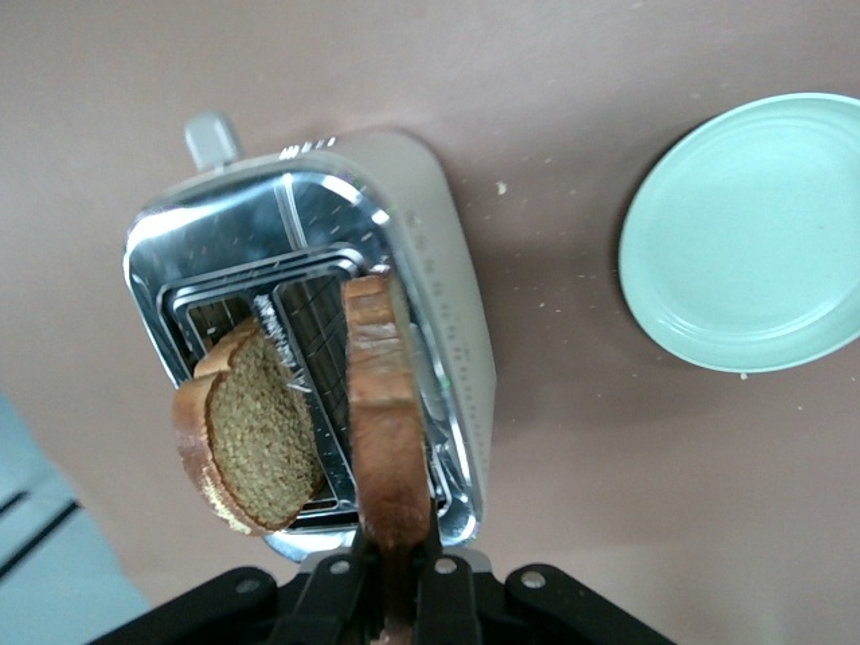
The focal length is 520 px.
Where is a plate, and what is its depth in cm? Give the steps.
Position in the image: (739, 254)
Edge pixels: (739, 108), (739, 371)
Apparent size = 371 - 108 = 263 px
True size ≈ 19.6 cm
Distance from the camera = focal length * true size / apparent size = 520 * 19.6 / 263 = 38.8 cm
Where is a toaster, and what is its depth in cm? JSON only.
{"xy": [261, 235], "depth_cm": 23.9}
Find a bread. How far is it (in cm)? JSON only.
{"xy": [243, 423], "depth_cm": 26.6}
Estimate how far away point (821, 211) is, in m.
0.362
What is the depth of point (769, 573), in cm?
51.2
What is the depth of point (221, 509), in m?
0.256
